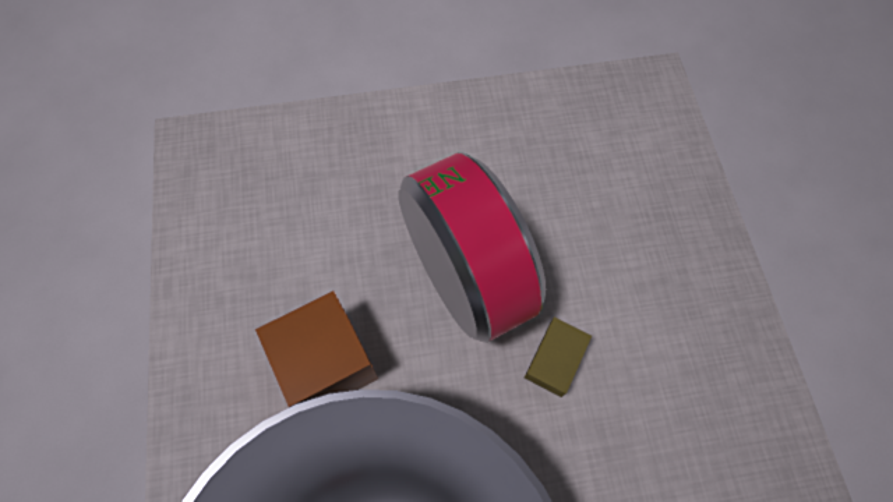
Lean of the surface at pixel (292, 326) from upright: 90°
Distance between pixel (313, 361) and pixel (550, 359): 0.113 meters
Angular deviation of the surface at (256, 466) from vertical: 24°
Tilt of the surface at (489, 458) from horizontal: 69°
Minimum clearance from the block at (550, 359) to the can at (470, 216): 0.015 meters
